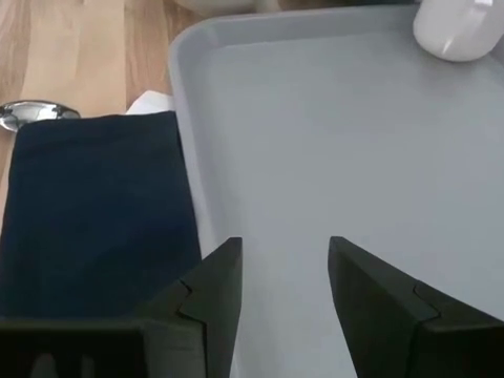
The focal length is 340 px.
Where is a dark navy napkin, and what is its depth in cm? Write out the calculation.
Pixel: (99, 239)
Edges: (5, 223), (192, 211)
Span in pixels = sqrt((192 - 5)**2 + (223 - 211)**2) = 187 px
Actual span ~ 11.7 cm
Distance from the camera = focal length * actual span / span in pixels = 340 * 11.7 / 187 = 21.3 cm
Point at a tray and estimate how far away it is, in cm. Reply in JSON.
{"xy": [393, 148], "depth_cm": 28.1}
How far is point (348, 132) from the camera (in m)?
0.288
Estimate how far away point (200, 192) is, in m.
0.220
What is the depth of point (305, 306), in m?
0.205
